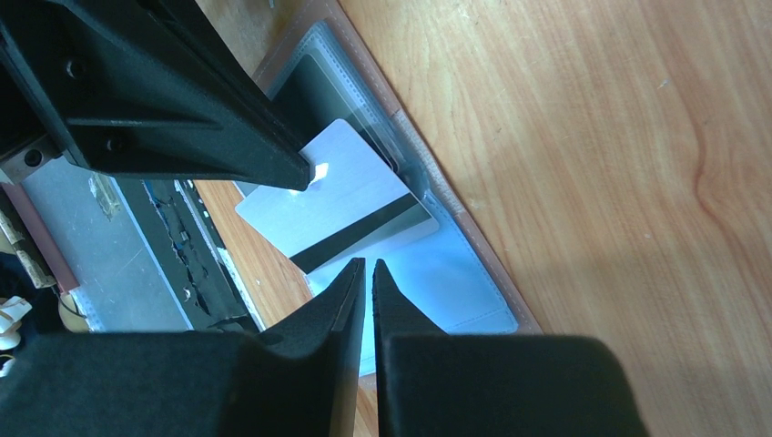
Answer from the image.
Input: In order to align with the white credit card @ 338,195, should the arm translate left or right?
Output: Left
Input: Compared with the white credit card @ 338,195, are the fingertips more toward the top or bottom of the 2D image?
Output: Bottom
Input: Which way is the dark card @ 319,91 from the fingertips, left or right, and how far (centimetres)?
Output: 1.9 cm left
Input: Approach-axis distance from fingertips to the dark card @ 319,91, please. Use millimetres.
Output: About 56 mm
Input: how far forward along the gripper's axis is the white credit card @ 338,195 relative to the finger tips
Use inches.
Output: About 1.0 in
